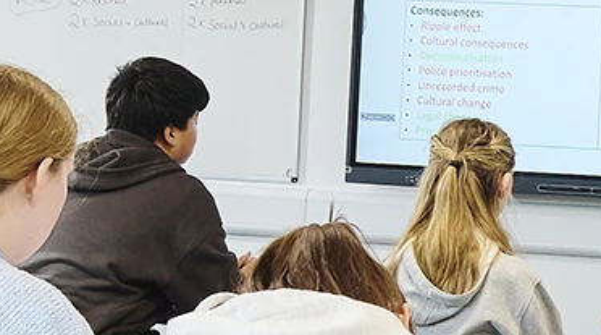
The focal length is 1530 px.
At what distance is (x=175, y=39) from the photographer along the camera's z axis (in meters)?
5.81

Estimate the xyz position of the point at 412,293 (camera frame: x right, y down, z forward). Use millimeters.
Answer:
(240, 269, 3253)

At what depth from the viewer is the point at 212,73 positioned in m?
5.77

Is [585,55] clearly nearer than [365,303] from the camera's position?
No

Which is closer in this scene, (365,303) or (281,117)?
(365,303)

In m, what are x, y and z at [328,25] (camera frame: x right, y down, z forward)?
(0.11, -0.52, 5.66)

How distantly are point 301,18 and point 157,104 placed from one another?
223cm

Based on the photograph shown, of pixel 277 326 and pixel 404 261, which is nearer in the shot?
pixel 277 326

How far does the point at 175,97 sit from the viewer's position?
11.5ft

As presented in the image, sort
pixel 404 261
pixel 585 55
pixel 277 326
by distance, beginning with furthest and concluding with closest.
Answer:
pixel 585 55
pixel 404 261
pixel 277 326

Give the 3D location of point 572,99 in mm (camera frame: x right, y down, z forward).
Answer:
(951, -238, 5303)

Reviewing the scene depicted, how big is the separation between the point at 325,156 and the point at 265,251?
152 inches

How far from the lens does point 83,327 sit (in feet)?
6.28

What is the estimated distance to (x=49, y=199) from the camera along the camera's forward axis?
2.06 m

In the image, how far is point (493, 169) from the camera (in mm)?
3298

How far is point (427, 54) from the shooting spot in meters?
5.45

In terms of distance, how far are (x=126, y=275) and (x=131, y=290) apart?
0.06 metres

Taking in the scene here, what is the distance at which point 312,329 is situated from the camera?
158cm

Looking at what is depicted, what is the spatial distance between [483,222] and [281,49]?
2.51 meters

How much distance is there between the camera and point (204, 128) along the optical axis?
579 cm

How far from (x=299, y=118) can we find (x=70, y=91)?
2.95 feet

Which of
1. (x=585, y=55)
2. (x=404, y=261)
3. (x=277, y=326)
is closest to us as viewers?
(x=277, y=326)

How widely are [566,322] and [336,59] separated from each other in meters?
1.28
